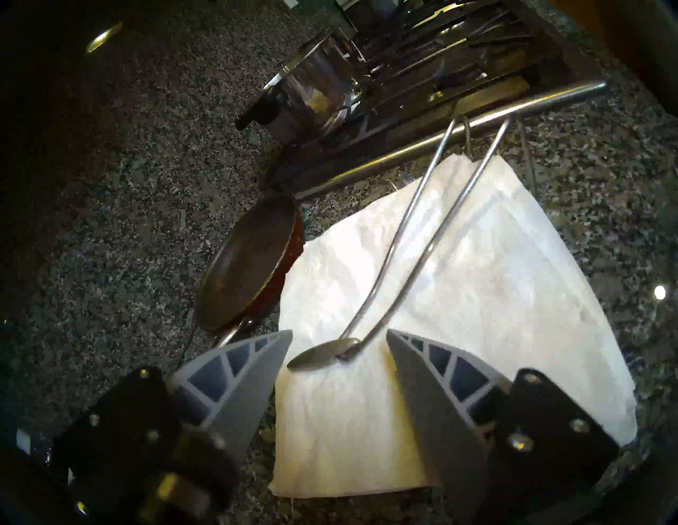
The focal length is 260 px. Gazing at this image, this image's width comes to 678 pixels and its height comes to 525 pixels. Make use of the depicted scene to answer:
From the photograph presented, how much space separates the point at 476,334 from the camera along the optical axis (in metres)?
0.107

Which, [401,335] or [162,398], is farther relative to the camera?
[401,335]

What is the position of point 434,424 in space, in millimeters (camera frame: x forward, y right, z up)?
(76, 30, -51)

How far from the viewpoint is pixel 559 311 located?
89mm

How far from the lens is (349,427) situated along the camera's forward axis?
0.122 m

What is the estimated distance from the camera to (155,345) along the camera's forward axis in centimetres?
36.5

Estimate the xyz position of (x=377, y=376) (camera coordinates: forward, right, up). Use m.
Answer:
(0.127, 0.020, -0.057)

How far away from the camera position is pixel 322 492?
0.341 feet

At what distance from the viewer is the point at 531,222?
0.370 ft

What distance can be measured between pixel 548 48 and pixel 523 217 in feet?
0.755

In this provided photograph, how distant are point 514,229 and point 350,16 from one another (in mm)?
956

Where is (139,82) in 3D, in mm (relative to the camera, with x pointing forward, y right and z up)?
(364, -352, 321)

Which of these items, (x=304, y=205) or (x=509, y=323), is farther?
(x=304, y=205)

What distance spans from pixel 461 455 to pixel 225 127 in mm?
607

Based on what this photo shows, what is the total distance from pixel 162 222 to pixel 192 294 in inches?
5.10

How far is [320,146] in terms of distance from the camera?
15.32 inches

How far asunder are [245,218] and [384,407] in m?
0.368

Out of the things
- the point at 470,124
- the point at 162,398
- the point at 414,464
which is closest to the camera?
the point at 162,398

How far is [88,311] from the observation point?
0.300 m

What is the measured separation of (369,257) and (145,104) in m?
0.495

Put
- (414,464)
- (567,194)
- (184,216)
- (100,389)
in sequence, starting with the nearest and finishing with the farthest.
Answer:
(414,464) < (567,194) < (100,389) < (184,216)

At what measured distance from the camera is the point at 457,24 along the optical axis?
0.356m
